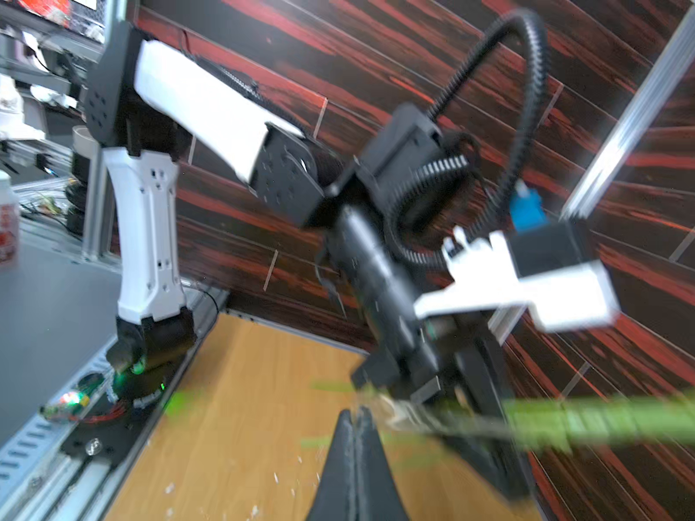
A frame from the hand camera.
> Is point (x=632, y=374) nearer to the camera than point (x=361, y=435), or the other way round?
point (x=361, y=435)
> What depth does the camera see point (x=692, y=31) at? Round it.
58cm
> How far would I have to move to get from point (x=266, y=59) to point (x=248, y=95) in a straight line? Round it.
36cm
